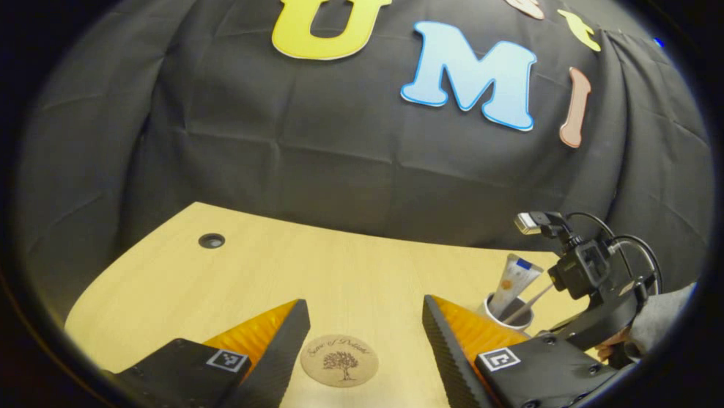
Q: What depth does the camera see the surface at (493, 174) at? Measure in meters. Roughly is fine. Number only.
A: 0.63
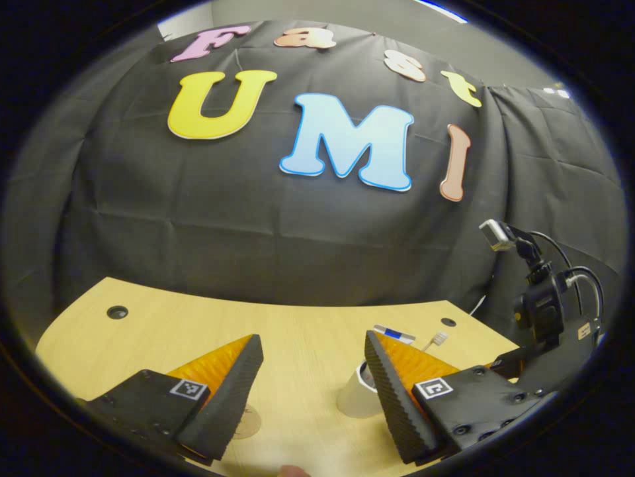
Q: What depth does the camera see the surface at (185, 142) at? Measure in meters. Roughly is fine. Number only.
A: 0.50
